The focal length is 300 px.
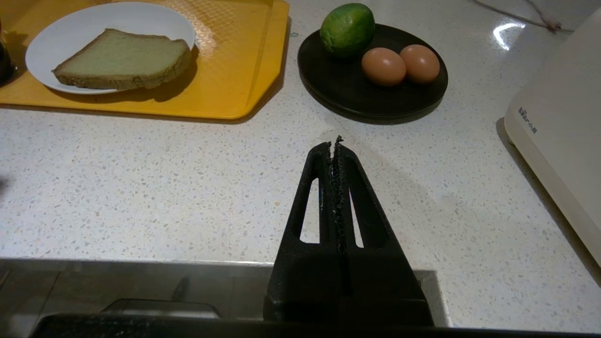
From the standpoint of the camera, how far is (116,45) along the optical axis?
38.1cm

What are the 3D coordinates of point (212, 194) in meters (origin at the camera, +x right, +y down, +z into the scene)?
(-0.089, 0.025, 0.300)

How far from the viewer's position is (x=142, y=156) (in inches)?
12.65

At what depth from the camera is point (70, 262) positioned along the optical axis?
0.257 meters

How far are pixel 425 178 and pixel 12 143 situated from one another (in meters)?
0.449

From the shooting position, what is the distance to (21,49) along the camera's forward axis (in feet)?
1.331

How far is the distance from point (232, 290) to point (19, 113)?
0.324 metres

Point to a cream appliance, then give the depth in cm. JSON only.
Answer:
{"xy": [558, 122], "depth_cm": 28.9}

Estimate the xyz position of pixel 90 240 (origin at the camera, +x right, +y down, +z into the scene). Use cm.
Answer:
(-18.9, 6.4, 26.6)

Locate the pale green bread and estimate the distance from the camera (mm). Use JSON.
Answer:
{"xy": [124, 59], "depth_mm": 362}

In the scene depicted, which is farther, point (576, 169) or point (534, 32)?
point (534, 32)

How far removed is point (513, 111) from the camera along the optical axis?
34.0 cm

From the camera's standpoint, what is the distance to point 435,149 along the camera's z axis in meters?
0.355

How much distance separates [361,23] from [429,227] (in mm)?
264

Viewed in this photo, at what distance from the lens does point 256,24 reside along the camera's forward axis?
1.551 feet

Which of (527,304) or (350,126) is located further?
(350,126)

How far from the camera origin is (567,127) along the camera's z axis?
0.925ft

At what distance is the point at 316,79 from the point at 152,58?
0.203 metres

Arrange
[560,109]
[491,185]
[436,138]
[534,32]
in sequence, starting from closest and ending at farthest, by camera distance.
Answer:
[560,109] → [491,185] → [436,138] → [534,32]
